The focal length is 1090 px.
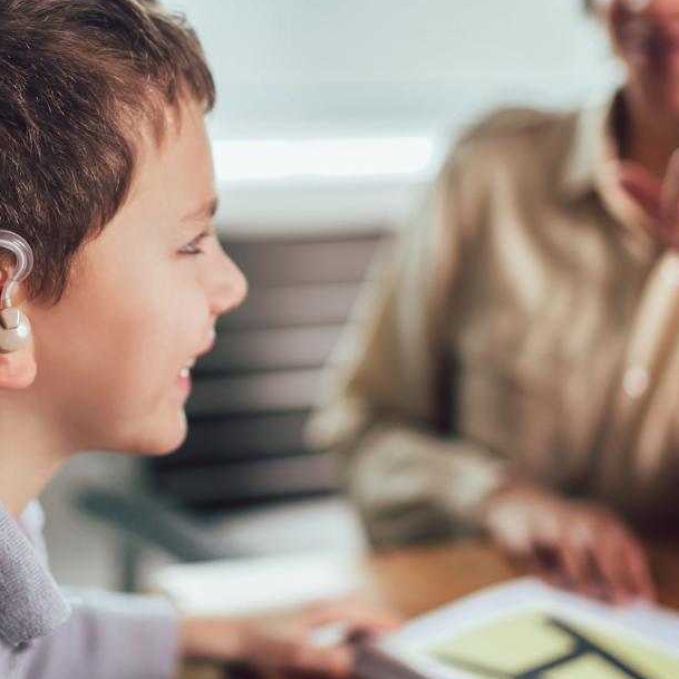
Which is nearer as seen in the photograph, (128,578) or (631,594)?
(631,594)

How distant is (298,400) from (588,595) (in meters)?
0.90

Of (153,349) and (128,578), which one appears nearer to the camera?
(153,349)

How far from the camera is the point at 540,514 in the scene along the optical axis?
1.09 m

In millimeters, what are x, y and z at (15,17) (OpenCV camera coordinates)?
(-177, -176, 590)

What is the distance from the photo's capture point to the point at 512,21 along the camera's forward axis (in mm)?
2143

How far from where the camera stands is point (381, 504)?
1351 millimetres

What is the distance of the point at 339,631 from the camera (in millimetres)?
894

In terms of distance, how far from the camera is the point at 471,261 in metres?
1.42

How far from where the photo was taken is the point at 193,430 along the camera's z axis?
1.71 meters

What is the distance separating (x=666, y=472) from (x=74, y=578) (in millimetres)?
1062

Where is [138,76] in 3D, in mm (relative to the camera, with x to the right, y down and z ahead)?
(-117, -153, 629)

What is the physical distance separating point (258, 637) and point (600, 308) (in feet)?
2.09

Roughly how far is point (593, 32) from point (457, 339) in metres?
1.12

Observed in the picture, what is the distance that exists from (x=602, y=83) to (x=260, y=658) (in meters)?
1.71

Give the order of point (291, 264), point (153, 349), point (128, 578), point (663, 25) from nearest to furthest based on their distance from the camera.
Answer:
point (153, 349) < point (663, 25) < point (128, 578) < point (291, 264)

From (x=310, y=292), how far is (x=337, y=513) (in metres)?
0.37

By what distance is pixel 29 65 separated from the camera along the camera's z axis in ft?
1.94

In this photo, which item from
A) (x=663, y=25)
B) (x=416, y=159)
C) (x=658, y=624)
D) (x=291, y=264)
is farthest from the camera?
(x=416, y=159)

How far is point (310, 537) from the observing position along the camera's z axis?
5.44 ft

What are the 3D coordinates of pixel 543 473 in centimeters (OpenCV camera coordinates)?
(25, 17, 136)

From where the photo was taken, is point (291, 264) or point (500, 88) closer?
point (291, 264)

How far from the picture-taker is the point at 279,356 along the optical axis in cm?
180
